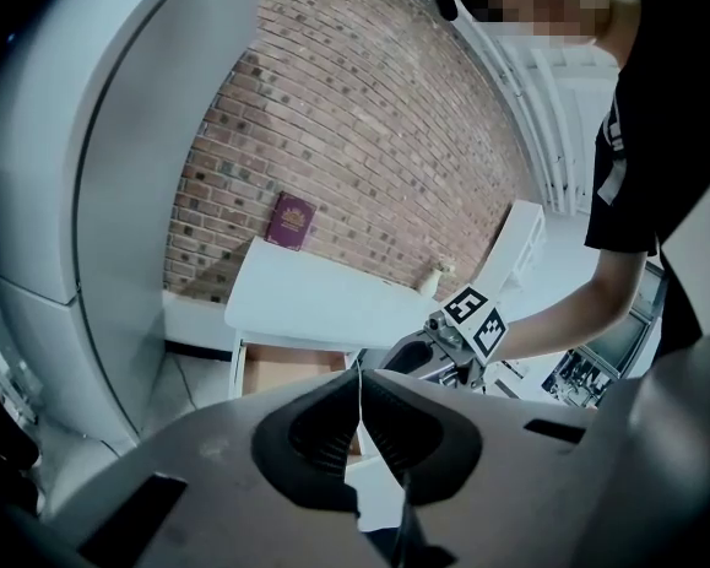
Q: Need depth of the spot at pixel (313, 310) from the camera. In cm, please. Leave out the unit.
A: 44.5
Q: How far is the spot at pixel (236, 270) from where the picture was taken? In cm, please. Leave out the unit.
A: 77.2
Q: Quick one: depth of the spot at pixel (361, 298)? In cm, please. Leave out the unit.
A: 67.2
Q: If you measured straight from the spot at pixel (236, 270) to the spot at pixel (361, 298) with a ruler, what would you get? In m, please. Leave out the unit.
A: 0.594
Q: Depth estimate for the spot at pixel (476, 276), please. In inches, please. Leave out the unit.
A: 62.5
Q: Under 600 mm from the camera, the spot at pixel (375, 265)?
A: no
